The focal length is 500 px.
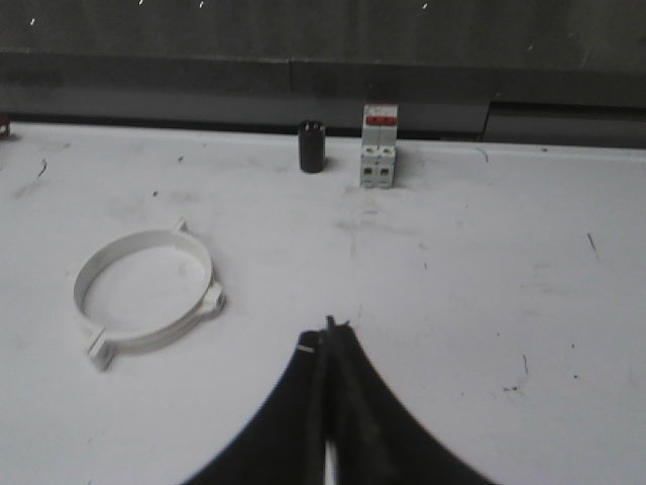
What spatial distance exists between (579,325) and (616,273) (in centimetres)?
7.6

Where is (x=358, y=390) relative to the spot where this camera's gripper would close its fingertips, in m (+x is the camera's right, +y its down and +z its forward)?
(0.004, -0.005, -0.032)

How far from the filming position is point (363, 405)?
8.0cm

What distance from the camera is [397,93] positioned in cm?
56.1

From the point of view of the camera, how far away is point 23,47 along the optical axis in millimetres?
585

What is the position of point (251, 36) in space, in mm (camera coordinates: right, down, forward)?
(-81, -230, 593)

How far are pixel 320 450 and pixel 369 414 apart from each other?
10 mm

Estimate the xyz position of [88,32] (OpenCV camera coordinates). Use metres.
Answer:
(-0.281, -0.240, 0.608)

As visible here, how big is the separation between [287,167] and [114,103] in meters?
0.236

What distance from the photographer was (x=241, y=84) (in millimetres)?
574

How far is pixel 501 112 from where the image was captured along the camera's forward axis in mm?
568

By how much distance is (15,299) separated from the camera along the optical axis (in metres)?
0.436

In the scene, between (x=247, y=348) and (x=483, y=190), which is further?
(x=483, y=190)

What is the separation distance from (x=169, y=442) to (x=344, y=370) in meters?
0.293

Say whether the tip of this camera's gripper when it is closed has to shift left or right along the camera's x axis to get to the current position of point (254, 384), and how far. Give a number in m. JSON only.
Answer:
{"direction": "left", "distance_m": 0.051}

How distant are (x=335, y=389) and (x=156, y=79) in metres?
0.569

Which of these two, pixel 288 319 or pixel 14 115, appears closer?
pixel 288 319

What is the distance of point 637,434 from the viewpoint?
333mm

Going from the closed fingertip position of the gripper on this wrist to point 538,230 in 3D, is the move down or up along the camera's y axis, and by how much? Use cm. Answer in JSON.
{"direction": "up", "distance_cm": 3.2}

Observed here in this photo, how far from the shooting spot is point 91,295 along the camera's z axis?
437 mm

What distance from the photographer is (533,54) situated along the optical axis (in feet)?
1.781

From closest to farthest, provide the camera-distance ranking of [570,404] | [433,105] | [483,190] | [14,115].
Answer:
[570,404]
[483,190]
[433,105]
[14,115]

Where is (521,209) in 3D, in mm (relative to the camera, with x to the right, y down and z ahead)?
(204, -21, 505)

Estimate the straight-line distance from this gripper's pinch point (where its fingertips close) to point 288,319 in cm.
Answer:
29.9

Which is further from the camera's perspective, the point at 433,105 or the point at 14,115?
the point at 14,115

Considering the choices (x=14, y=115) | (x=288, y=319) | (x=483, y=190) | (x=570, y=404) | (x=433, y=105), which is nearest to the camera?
(x=570, y=404)

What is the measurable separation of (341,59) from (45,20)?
0.393 meters
